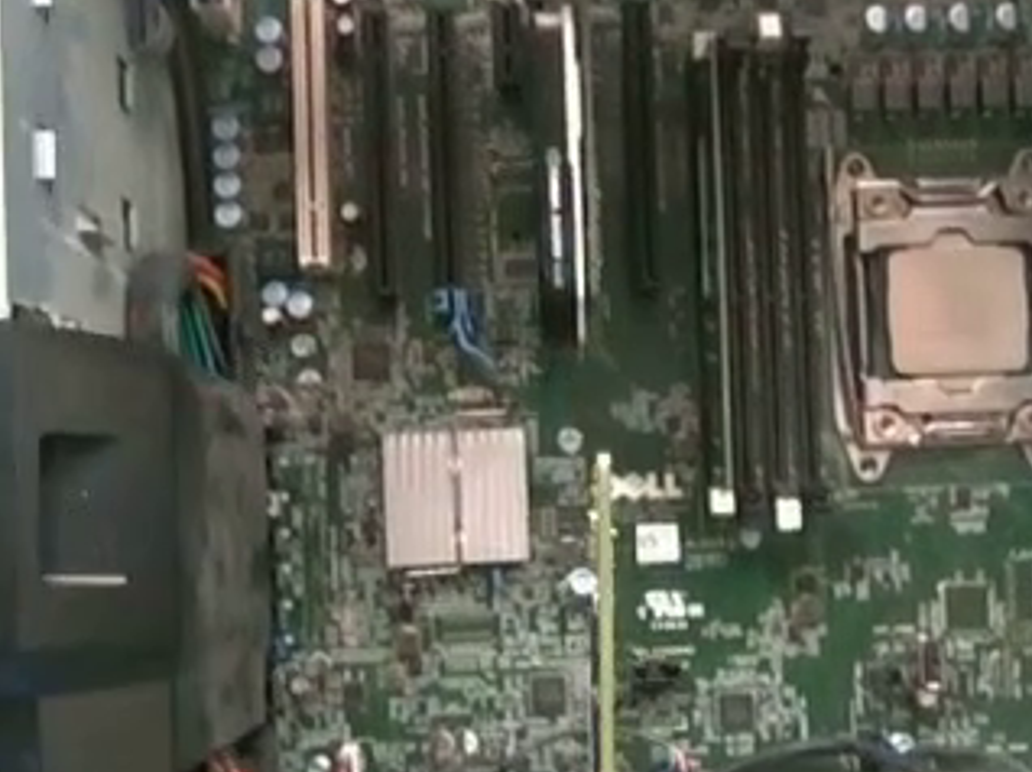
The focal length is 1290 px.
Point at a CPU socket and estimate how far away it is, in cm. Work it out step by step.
Position in the image: (955, 270)
Edges: (953, 180), (962, 445)
Span in pixels = sqrt((962 - 953)**2 + (445 - 180)**2) = 265 px
Real span ~ 8.3 cm
Distance from the camera = focal length * real span / span in pixels = 1290 * 8.3 / 265 = 40.4 cm
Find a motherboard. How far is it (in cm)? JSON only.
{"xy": [780, 183], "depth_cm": 40.4}
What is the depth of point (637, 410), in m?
0.405
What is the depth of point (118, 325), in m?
0.329
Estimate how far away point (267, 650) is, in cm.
39.9
